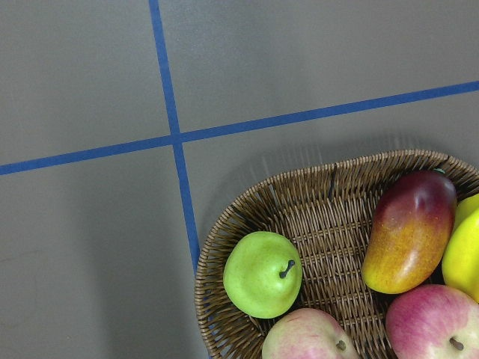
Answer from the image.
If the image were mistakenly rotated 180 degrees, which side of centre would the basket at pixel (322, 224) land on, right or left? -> Left
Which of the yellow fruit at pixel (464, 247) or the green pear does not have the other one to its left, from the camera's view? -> The green pear
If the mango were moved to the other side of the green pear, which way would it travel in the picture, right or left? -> Left
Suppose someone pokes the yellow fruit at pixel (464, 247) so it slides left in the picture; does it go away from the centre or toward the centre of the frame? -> Toward the centre
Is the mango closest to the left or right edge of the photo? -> Right
